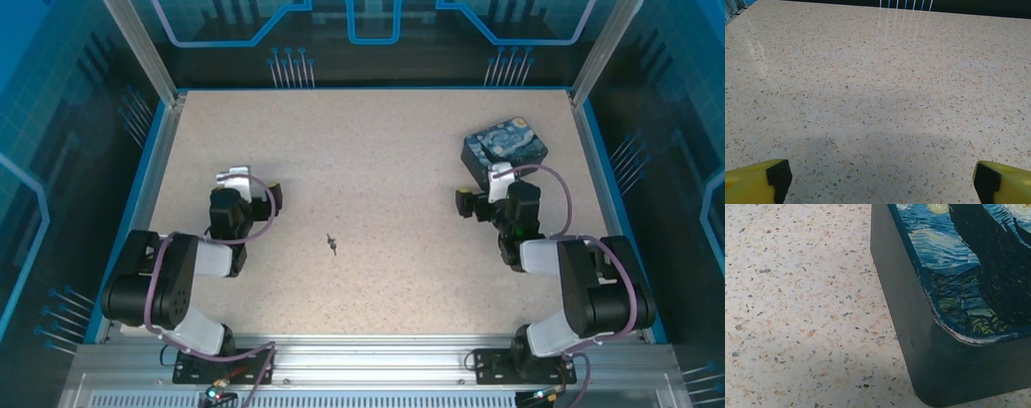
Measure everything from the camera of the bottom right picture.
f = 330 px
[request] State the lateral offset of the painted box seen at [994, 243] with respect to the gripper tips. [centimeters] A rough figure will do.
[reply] 5 cm to the right.
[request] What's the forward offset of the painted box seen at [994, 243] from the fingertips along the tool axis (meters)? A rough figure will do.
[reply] 0.06 m.
